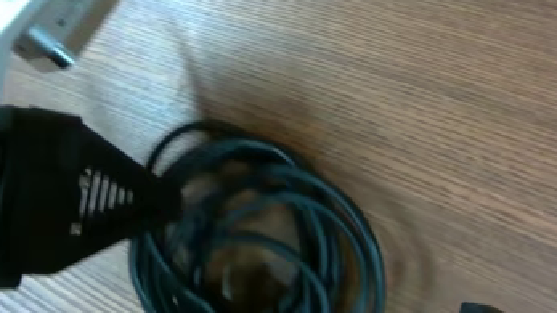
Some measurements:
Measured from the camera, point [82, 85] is 336mm away.
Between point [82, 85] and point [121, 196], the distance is 130mm.
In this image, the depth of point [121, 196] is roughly 241mm.
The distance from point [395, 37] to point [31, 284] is 281mm.
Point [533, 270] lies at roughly 259mm from the camera.
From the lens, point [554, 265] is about 256mm away.
